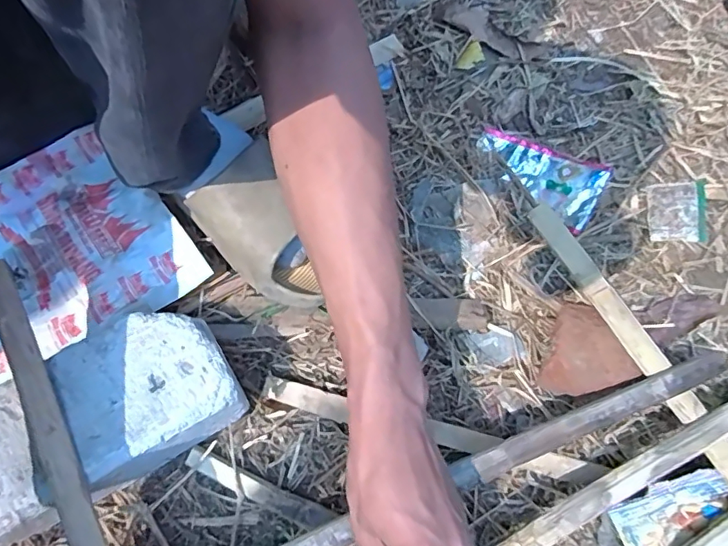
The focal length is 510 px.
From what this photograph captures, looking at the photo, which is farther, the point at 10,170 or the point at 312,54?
the point at 10,170

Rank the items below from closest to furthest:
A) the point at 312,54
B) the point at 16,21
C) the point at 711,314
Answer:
the point at 312,54 < the point at 16,21 < the point at 711,314

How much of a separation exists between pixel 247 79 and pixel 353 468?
440mm

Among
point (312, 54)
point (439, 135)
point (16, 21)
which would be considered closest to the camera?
point (312, 54)

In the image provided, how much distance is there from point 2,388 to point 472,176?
17.28 inches

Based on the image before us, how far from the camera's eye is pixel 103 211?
46.1cm

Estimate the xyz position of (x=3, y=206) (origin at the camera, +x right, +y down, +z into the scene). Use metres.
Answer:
(-0.337, -0.061, 0.460)

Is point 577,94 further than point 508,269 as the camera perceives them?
Yes

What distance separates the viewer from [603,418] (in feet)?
1.245

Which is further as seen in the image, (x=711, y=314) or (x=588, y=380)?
(x=711, y=314)

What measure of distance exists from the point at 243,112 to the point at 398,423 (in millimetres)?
376

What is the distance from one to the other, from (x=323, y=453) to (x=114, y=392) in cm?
16.9

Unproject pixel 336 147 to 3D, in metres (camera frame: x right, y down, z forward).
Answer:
(-0.017, -0.075, 0.307)

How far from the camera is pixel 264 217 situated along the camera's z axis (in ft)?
1.397

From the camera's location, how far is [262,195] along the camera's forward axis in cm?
42.4

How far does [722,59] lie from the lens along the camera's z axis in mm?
548

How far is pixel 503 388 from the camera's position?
1.469ft

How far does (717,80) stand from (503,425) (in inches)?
16.34

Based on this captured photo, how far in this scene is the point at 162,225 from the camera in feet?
1.507

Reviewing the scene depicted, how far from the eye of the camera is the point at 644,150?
0.522 m

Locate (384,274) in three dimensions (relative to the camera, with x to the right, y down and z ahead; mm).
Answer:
(12, 1, 316)

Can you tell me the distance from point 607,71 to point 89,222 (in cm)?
54.4

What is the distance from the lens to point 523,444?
369 millimetres
